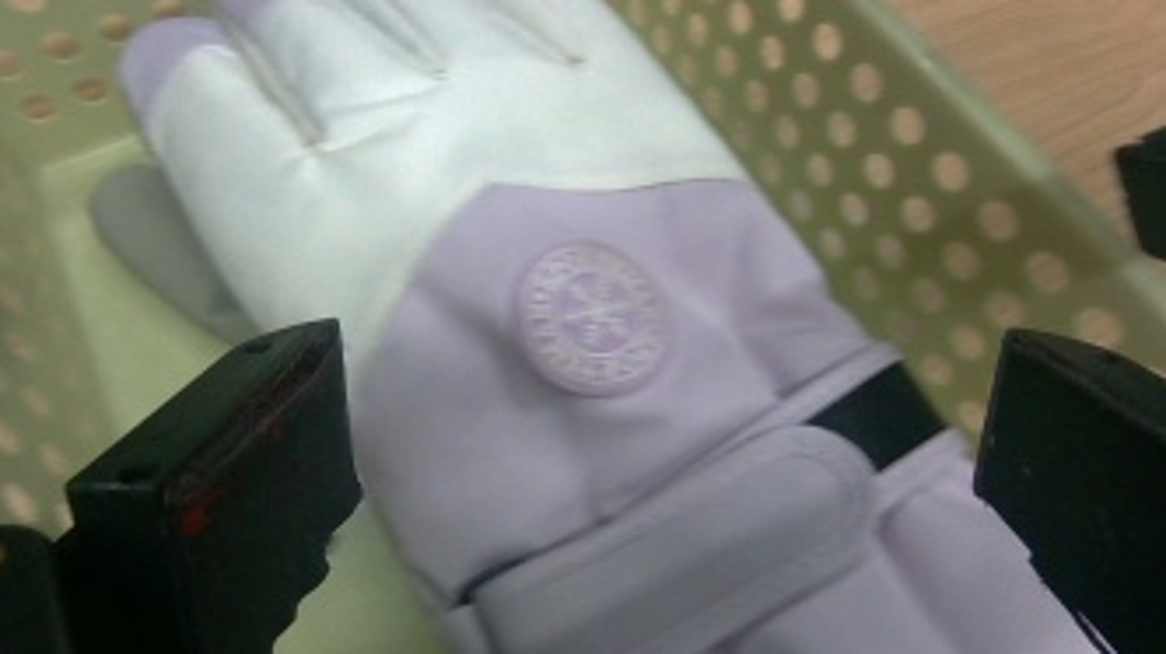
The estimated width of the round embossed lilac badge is 0.027 m.
